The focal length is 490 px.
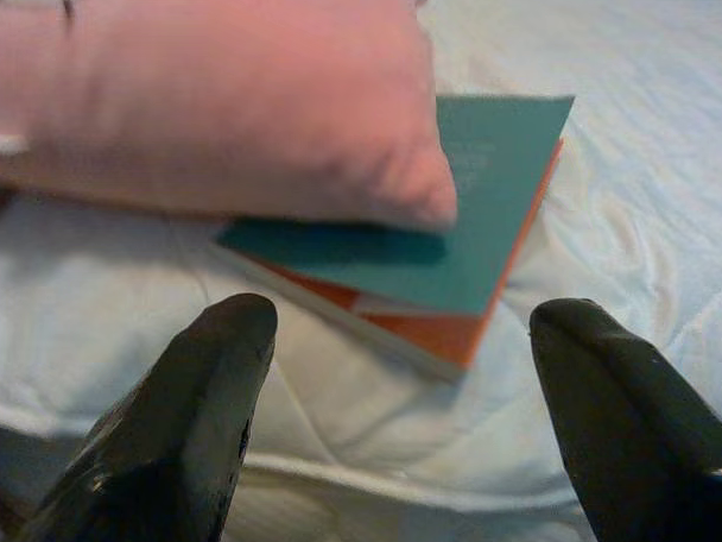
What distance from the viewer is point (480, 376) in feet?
0.835

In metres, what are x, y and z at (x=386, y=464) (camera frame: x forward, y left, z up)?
(0.264, -0.014, -0.105)

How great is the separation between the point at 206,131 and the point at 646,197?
11.08 inches

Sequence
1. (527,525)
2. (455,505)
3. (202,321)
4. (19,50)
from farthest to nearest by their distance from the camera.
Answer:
(527,525), (455,505), (19,50), (202,321)

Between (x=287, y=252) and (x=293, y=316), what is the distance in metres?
0.034

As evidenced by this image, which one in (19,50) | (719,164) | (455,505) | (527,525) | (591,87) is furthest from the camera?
(591,87)

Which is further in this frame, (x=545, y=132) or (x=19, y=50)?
(x=545, y=132)

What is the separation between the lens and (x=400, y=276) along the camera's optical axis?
9.41 inches

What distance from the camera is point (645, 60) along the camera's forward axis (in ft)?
1.665

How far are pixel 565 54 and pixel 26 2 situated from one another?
1.584 ft

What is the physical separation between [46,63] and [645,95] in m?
0.466

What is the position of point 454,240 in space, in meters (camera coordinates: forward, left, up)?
(0.244, -0.047, 0.015)

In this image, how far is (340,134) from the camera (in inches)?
8.22

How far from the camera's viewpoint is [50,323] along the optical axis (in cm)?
23.9

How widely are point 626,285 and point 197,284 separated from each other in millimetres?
236

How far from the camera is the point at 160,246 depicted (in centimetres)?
26.2

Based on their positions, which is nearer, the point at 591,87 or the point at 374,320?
the point at 374,320

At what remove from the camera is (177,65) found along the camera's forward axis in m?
0.202

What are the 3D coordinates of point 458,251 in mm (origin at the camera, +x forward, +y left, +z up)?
(240, -49, 10)

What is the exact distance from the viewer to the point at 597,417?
0.075m

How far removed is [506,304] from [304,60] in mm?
164

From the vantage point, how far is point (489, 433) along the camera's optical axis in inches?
9.96

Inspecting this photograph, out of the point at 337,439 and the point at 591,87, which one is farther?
the point at 591,87
